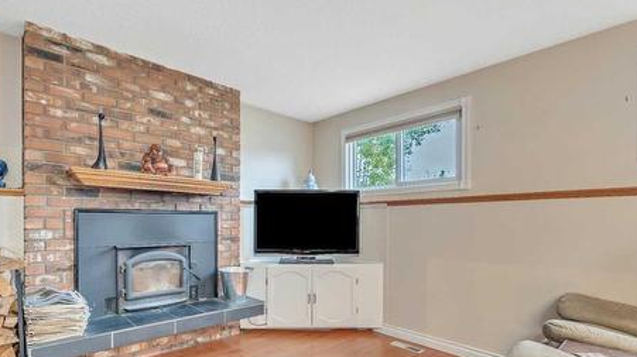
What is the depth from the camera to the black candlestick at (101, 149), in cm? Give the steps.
Opposite edges: (99, 111), (99, 169)
Physical size across the line of sight ≈ 40.6 cm
Apparent size = 169 - 111 = 58 px
Focal length ≈ 350 px
Depth = focal length * physical size / apparent size = 350 * 40.6 / 58 = 245.0 cm
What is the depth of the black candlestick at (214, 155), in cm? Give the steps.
Opposite edges: (214, 135), (214, 181)
Physical size across the line of sight ≈ 40.2 cm
Apparent size = 181 - 135 = 46 px
Depth = focal length * physical size / apparent size = 350 * 40.2 / 46 = 305.9 cm
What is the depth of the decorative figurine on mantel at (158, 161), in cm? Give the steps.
Opposite edges: (140, 166), (172, 166)
Physical size across the line of sight ≈ 24.3 cm
Apparent size = 172 - 140 = 32 px
Depth = focal length * physical size / apparent size = 350 * 24.3 / 32 = 265.8 cm
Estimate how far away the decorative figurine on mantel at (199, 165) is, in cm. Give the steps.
Opposite edges: (198, 146), (200, 179)
Physical size across the line of sight ≈ 28.8 cm
Apparent size = sqrt((200 - 198)^2 + (179 - 146)^2) = 33 px
Depth = focal length * physical size / apparent size = 350 * 28.8 / 33 = 305.5 cm
